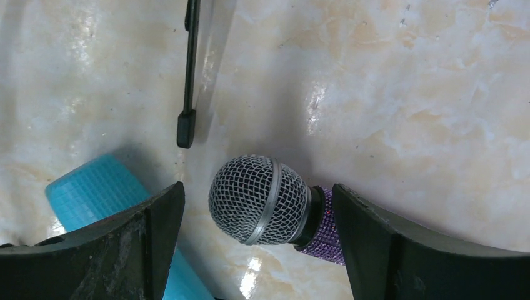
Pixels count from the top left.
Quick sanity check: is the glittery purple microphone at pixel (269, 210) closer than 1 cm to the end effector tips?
no
